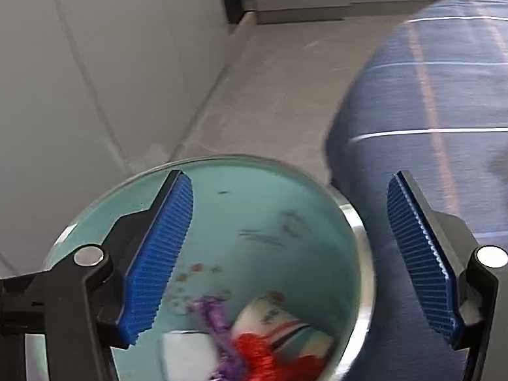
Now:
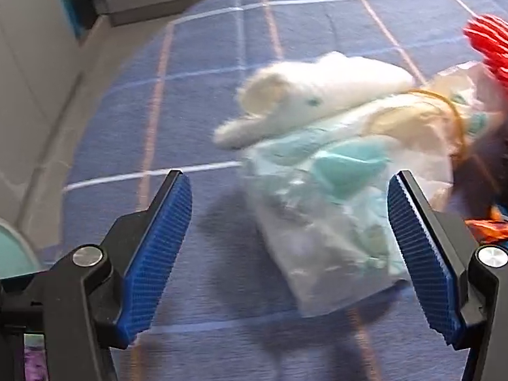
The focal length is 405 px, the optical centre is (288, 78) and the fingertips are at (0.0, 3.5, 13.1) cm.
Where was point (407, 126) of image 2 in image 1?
out of view
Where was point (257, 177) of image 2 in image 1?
out of view
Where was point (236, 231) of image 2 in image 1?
out of view
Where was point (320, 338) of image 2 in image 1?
out of view
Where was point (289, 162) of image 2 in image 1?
out of view
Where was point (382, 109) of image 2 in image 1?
out of view
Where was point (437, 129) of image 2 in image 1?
out of view
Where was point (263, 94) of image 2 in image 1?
out of view
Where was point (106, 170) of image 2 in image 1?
[397, 125]
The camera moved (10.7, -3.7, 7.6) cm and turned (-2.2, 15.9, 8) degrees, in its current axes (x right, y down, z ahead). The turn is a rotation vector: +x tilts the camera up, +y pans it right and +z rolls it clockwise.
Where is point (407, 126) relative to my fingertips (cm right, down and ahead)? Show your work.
In image 1: out of view, so can't triangulate
Depth by eye ≈ 15.1 cm
Right of the camera ≈ 4.6 cm
Down from the camera ≈ 1.9 cm
Offset = (right, down, depth) - fingertips = (4.6, 1.9, 15.1) - (0.0, 3.5, 13.1) = (4.6, -1.6, 2.0) cm
Between the fingers? no
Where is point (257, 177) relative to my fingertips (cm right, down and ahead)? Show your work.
In image 1: out of view, so can't triangulate
Depth by eye ≈ 12.9 cm
Right of the camera = (x - centre x) * depth / focal length = (257 - 288) * 12.9 / 405 = -1.0 cm
Down from the camera = (y - centre y) * depth / focal length = (177 - 78) * 12.9 / 405 = 3.2 cm
Offset = (right, down, depth) - fingertips = (-1.0, 3.2, 12.9) - (0.0, 3.5, 13.1) = (-1.0, -0.3, -0.2) cm
Between the fingers? yes
